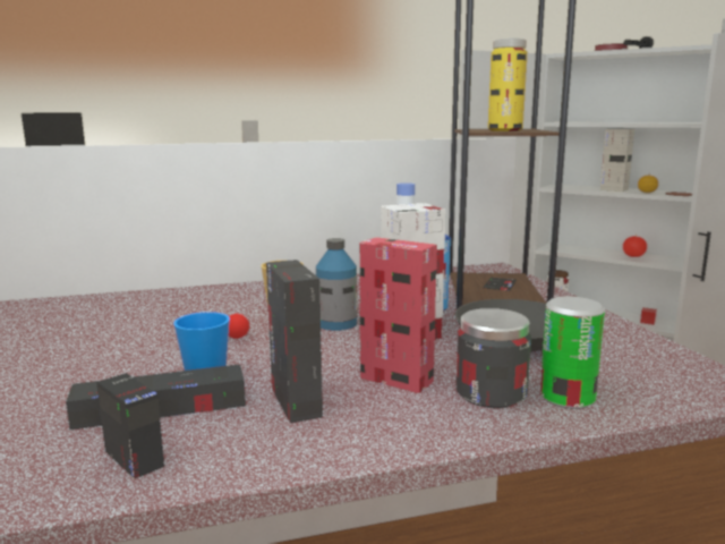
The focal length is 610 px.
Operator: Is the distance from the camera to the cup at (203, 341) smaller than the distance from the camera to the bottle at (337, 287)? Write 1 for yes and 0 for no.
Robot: 1
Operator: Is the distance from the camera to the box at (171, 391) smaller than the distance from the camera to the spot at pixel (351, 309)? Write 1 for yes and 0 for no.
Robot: 1
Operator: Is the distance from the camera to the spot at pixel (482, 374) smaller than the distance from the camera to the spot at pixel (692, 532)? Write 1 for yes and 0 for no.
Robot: 1
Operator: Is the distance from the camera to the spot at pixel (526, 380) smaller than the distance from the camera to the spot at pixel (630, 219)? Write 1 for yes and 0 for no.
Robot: 1
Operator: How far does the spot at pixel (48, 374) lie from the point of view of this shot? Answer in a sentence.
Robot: In this image, the depth of the spot at pixel (48, 374) is roughly 835 mm.
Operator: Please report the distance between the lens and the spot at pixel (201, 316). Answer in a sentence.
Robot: The camera sees the spot at pixel (201, 316) at a depth of 815 mm.
